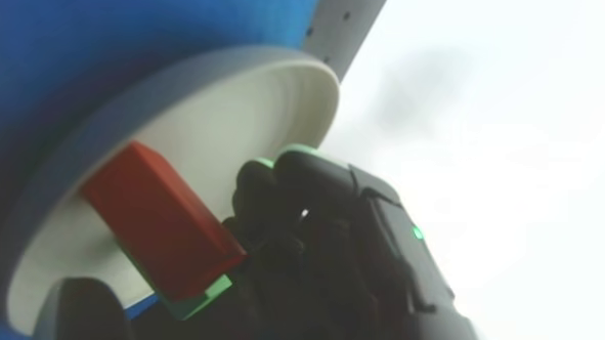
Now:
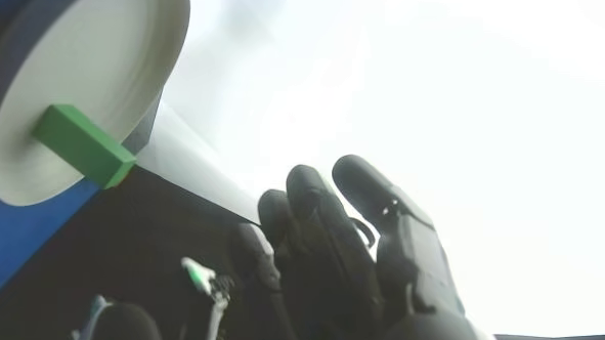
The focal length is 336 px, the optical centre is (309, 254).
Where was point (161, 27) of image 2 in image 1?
[299, 126]
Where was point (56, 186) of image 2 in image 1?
[137, 291]
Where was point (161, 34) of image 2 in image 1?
[297, 133]
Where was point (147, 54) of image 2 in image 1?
[277, 152]
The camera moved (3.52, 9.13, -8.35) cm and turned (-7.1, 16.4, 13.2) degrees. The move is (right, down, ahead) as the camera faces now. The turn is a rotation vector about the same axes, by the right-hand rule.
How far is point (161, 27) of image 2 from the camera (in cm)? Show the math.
In image 1: (299, 126)
Lens distortion: small
Corrected for the turn = (299, 126) rotated by (7.1, -16.4, -13.2) degrees = (157, 84)
Shift in y = 84 - 27 = 57 px
Pixels from centre = 84 - 254 = -170 px
Depth = (focal length * move down - pixels from centre * move ahead) / shift = (336 * 9.13 - (-170) * (-8.35)) / 57 = (3067.68 - 1419.5) / 57 = 1648.18 / 57 = 28.9 cm
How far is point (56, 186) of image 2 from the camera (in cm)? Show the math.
In image 1: (137, 291)
Lens distortion: small
Corrected for the turn = (137, 291) rotated by (7.1, -16.4, -13.2) degrees = (7, 311)
Shift in y = 311 - 186 = 125 px
Pixels from centre = 311 - 254 = 57 px
Depth = (focal length * move down - pixels from centre * move ahead) / shift = (336 * 9.13 - 57 * (-8.35)) / 125 = (3067.68 - (-475.95)) / 125 = 3543.63 / 125 = 28.3 cm
